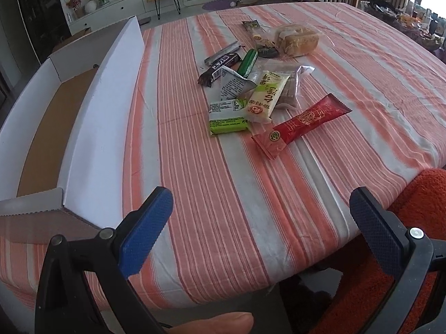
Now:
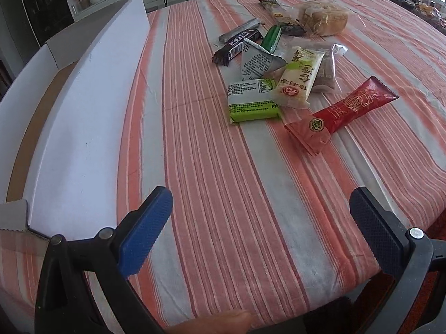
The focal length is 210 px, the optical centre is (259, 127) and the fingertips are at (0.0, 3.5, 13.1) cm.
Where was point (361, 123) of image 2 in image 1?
[317, 133]
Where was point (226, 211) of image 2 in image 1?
[206, 201]
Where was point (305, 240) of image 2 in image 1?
[263, 223]
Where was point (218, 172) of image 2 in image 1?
[201, 172]
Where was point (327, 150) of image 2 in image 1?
[285, 155]
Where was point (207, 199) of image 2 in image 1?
[192, 193]
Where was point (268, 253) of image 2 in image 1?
[235, 232]
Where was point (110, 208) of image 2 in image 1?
[118, 200]
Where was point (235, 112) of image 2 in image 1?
[214, 126]
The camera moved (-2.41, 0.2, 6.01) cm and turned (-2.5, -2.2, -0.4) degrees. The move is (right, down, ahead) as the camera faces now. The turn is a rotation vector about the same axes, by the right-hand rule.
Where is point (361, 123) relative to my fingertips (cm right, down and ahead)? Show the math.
Match in image 1: (317, 133)
Lens distortion: too large to triangulate
Depth ≈ 21.2 cm
Right of the camera ≈ 11.2 cm
Down from the camera ≈ -0.5 cm
From the fingertips = (right, down, depth) − fingertips = (11.2, -0.5, 21.2) − (0.0, 3.5, 13.1) = (11.2, -4.0, 8.1) cm
Between the fingers? no
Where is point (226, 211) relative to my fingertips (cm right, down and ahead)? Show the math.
Match in image 1: (206, 201)
Lens distortion: small
With the camera's turn undone = (206, 201) rotated by (2.5, 2.2, 0.4) degrees = (215, 190)
Shift in y = 190 − 211 = -21 px
Pixels from centre = 190 − 127 = 63 px
Depth = (focal length × move down − pixels from centre × move ahead) / shift = (210 × 0.2 − 63 × 6.01) / (-21) = (42 − 378.63) / (-21) = -336.63 / (-21) = 16.0 cm
Right of the camera ≈ -2.7 cm
Down from the camera ≈ 6.8 cm
From the fingertips = (right, down, depth) − fingertips = (-2.7, 6.8, 16.0) − (0.0, 3.5, 13.1) = (-2.7, 3.3, 2.9) cm
Between the fingers? no
